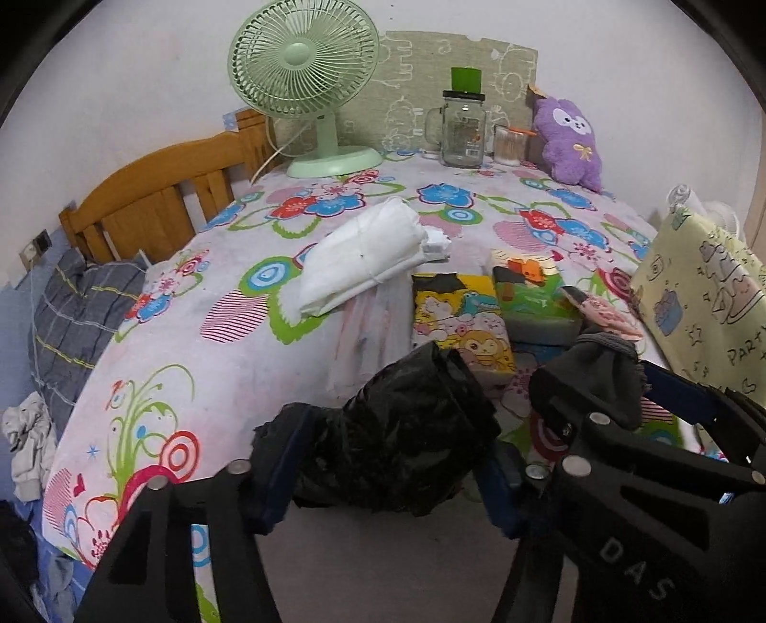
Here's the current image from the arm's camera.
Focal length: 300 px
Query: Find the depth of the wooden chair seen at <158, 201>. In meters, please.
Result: 0.549 m
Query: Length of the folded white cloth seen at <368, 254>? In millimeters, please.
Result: 86 mm
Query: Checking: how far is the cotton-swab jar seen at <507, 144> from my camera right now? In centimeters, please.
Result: 43.8 cm
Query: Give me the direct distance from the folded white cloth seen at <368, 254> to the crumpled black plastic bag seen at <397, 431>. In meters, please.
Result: 0.118 m
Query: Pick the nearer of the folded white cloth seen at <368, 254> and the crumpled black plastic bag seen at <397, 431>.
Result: the crumpled black plastic bag
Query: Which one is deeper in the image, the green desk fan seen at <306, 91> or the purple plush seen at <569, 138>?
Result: the purple plush
